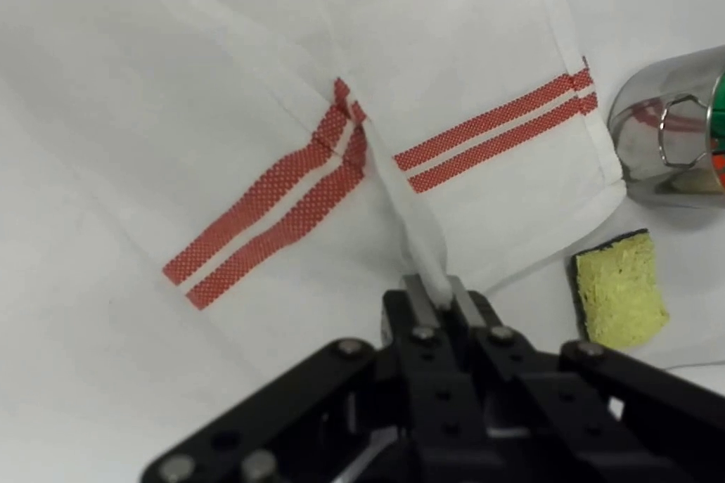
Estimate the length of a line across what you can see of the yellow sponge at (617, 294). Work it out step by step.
Physical size ≈ 7.0 cm
Edges: (606, 241), (629, 348)
Size in pixels = √((629 − 606)² + (348 − 241)²) = 109 px
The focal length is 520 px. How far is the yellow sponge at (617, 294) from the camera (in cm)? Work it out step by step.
Distance = focal length × physical size / size in pixels = 520 × 7.0 / 109 = 33.4 cm
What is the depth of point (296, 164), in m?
0.265
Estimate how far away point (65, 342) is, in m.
0.254
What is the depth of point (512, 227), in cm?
30.5
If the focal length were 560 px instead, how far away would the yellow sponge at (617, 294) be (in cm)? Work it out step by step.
Distance = focal length × physical size / size in pixels = 560 × 7.0 / 109 = 36.0 cm
